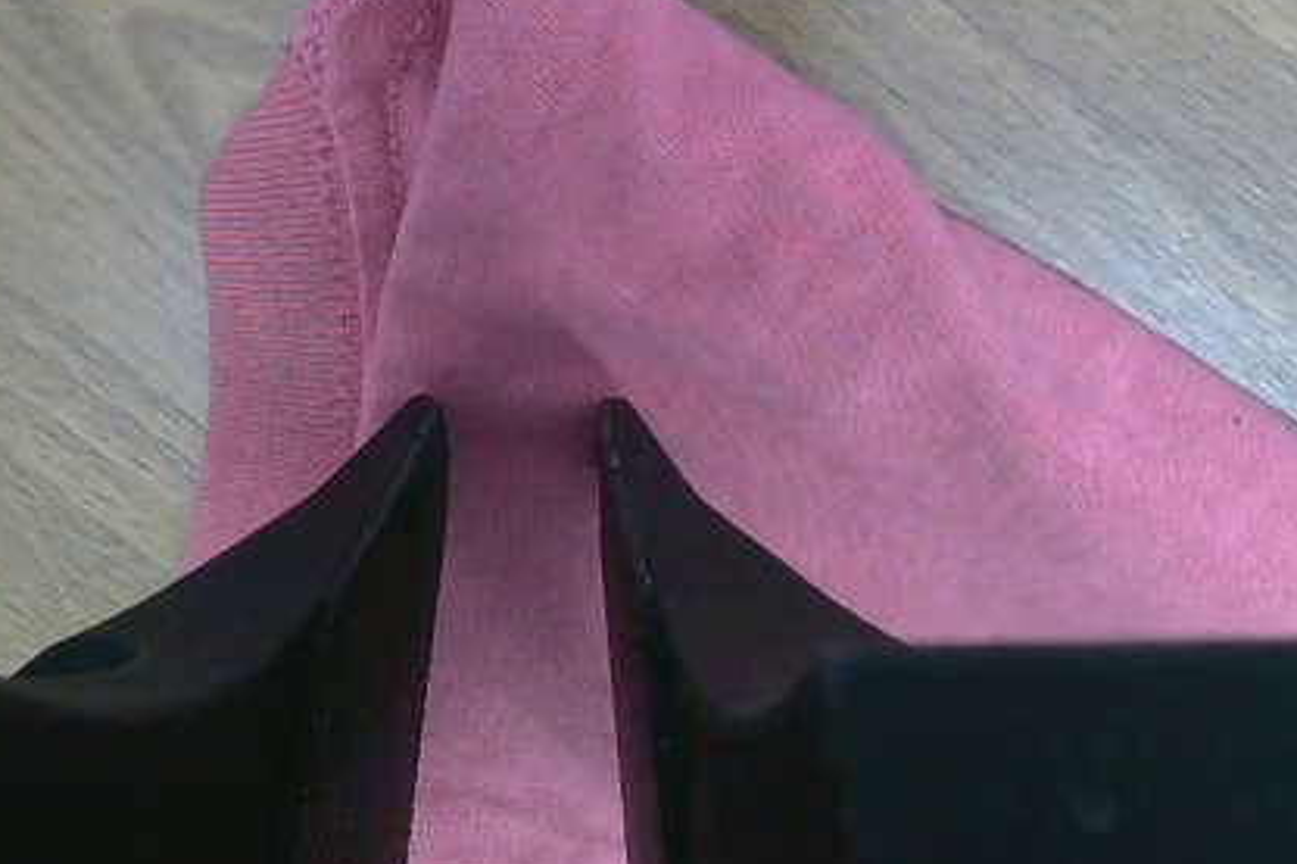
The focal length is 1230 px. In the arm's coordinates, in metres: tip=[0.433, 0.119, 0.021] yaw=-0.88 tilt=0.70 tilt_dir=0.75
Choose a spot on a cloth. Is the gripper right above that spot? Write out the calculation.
Cloth: pixel (519, 194)
Spot straight below the gripper: (514, 424)
Error right in the picture ≈ 0.001 m
Error up in the picture ≈ 0.028 m
Picture right, in the arm's axes = (cos(yaw), sin(yaw)) = (cos(-0.88), sin(-0.88)) = (0.637, -0.771)
Picture up, in the arm's axes = (-sin(yaw), cos(yaw)) = (0.771, 0.637)
Move = error right × picture right + error up × picture up = 0.001 × (0.637, -0.771) + 0.028 × (0.771, 0.637) = (0.022, 0.017) m
New position = tip + move = (0.433, 0.119) + (0.022, 0.017) = (0.455, 0.136) m
Distance to move = √(0.022² + 0.017²) = 0.028 m
Lined up (within 0.02 m)? 0.028 ≥ 0.02, so no
